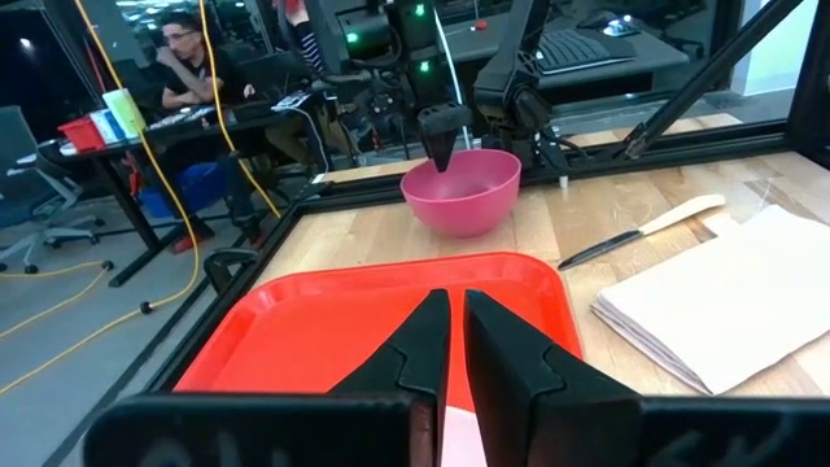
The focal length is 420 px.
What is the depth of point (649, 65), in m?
0.841
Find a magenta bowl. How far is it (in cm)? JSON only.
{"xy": [468, 200], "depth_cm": 47.4}
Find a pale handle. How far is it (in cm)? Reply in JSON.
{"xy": [707, 201], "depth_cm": 48.7}
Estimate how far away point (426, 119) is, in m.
0.474
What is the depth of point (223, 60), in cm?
206.1
